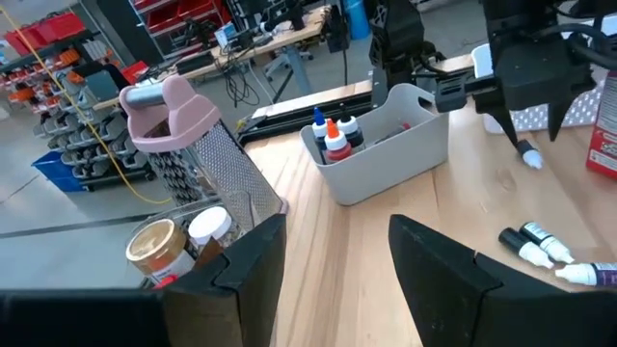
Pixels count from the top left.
(1) To push the grater seen at (204, 168) toward the gripper, which side of it should your hand go on, left or right, as seen from the camera?
Solution: Left
(2) Would the right arm have the shorter reach to the small grey bin seen at (412, 152), if arms stood at the photo's left and right edges?
Solution: Yes
(3) To drag a selection box from the center of the bottle seen at (532, 230) to the center of the grater seen at (204, 168) in top-origin pixel coordinates, would the y displacement be negative or positive?
Solution: Negative
(4) Explaining to a person looking back at the camera: is the grater seen at (204, 168) on their right or left relative to the bottle seen at (532, 230)?
Solution: Right
